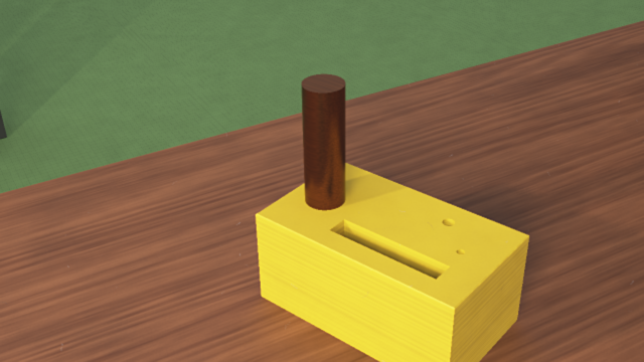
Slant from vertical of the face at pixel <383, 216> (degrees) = 90
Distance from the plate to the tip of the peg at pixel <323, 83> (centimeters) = 7
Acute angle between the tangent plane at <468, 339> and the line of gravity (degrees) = 0
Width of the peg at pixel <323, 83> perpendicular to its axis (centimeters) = 2
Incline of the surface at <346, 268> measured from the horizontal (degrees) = 90
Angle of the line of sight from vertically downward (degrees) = 58
